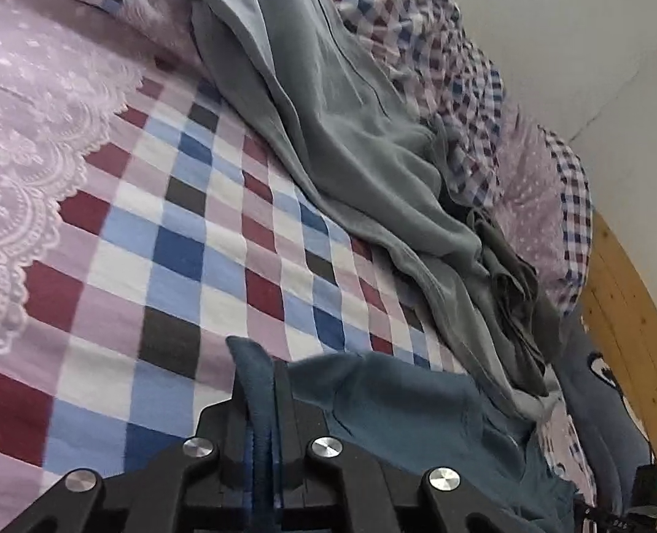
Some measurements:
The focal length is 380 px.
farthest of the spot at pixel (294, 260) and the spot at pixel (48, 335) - the spot at pixel (294, 260)
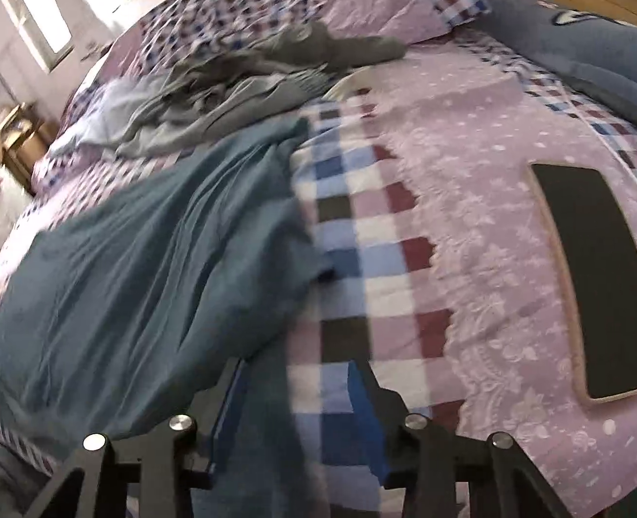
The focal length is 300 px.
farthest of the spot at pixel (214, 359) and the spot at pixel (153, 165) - the spot at pixel (153, 165)
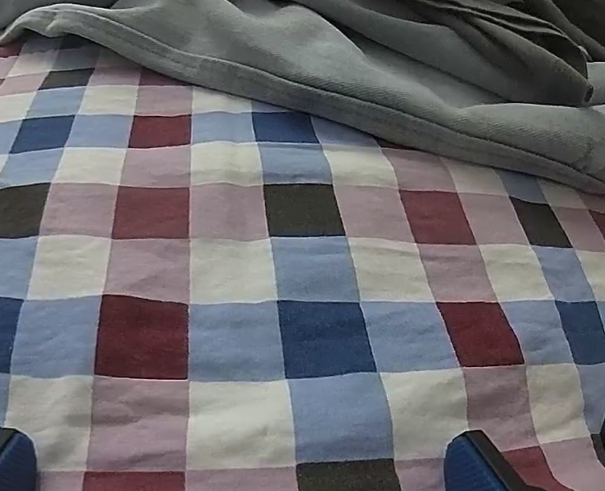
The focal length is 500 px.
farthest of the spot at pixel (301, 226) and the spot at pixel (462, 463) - the spot at pixel (301, 226)
